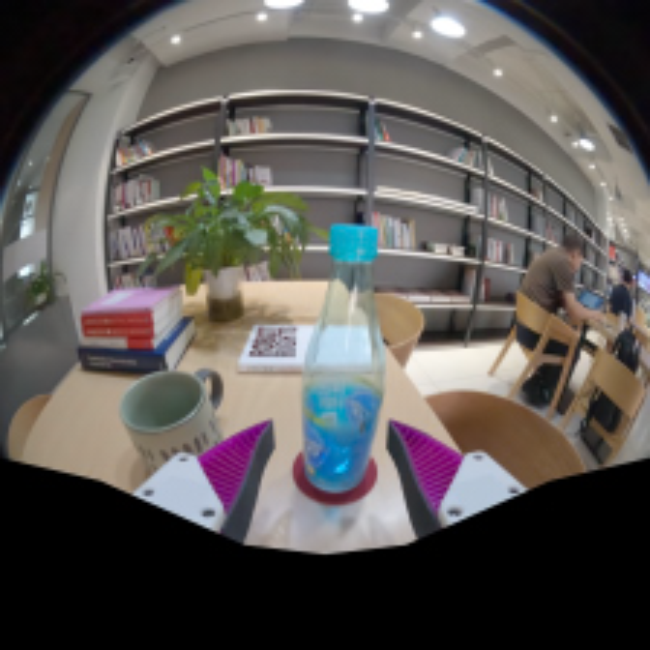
- Can you measure the spot at pixel (422, 291) to the spot at pixel (477, 372) (cm)? Round it.
= 85
- I want to know how far the spot at pixel (422, 291) is from the camera. Use cm. Round it.
= 212
- Of the spot at pixel (355, 451) and the spot at pixel (430, 224), which sits deeper in the scene?
= spot at pixel (430, 224)
- At what distance from the camera does the spot at pixel (381, 230) appear (cm)? Round it.
= 179
- which one closer to camera, the spot at pixel (483, 277) or the spot at pixel (477, 372)?
= spot at pixel (477, 372)
